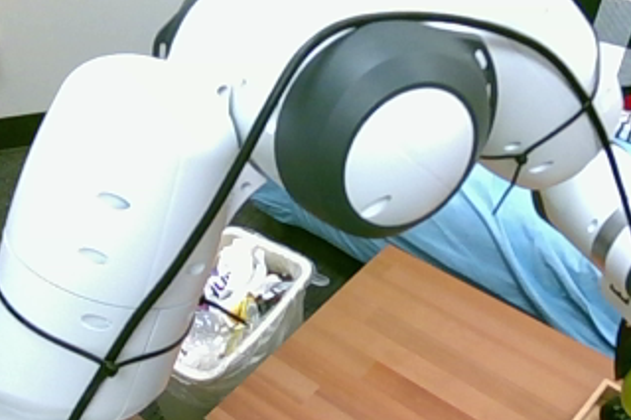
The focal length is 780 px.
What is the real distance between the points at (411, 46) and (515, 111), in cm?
12.6
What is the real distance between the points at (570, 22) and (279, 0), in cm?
17.9
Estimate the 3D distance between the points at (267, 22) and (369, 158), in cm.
9.8
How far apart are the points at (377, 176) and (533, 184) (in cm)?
20.3
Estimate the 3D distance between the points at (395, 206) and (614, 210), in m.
0.364
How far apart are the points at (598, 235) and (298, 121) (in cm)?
40.9
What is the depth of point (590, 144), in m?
0.498
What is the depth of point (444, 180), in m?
0.386
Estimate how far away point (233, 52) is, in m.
0.408
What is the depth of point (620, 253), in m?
0.663
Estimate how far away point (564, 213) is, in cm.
71.4
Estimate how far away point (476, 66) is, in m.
0.403
